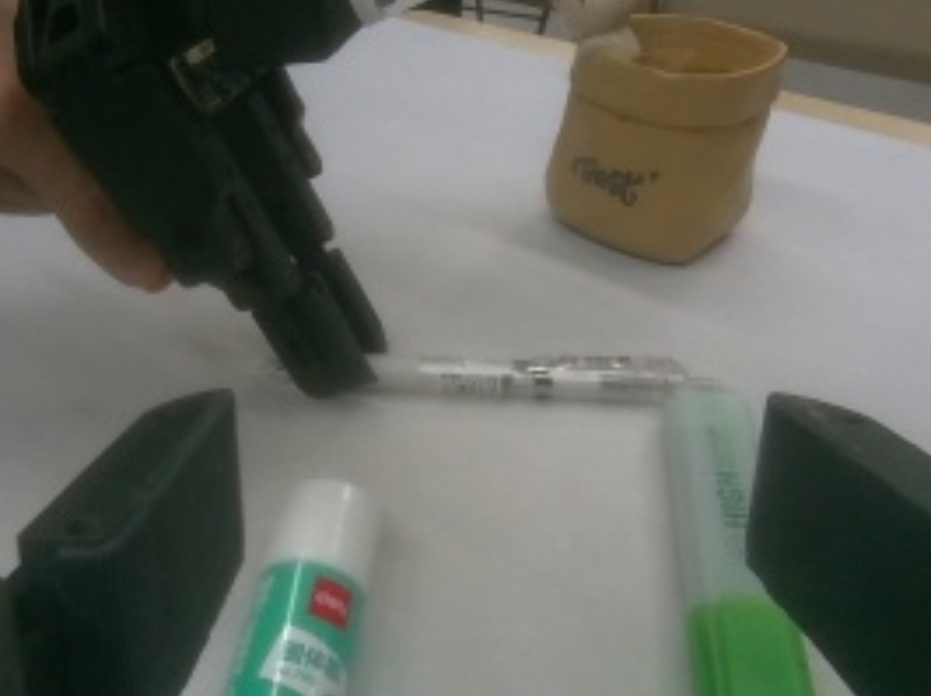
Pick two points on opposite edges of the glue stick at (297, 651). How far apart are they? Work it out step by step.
True span ≈ 2.3 cm
Opposite edges: (250, 636), (352, 670)
Apparent span = √((352 - 250)² + (670 - 636)²) = 108 px
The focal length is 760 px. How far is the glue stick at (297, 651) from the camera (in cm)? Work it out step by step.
Distance = focal length · true span / apparent span = 760 · 2.3 / 108 = 16.2 cm
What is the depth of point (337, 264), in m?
0.243
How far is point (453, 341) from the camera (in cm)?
27.6
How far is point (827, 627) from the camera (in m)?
0.086
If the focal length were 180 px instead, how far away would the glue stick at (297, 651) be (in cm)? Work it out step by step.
Distance = focal length · true span / apparent span = 180 · 2.3 / 108 = 3.8 cm
